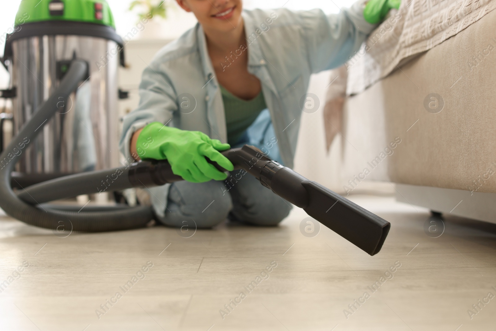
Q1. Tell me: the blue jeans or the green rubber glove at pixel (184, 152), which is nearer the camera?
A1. the green rubber glove

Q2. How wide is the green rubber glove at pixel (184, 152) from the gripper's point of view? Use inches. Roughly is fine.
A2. 3 in

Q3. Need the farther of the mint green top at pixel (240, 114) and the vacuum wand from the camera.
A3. the mint green top

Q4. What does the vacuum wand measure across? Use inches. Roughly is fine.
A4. 2 in

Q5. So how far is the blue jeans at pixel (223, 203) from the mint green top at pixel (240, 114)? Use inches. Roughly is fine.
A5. 9 in

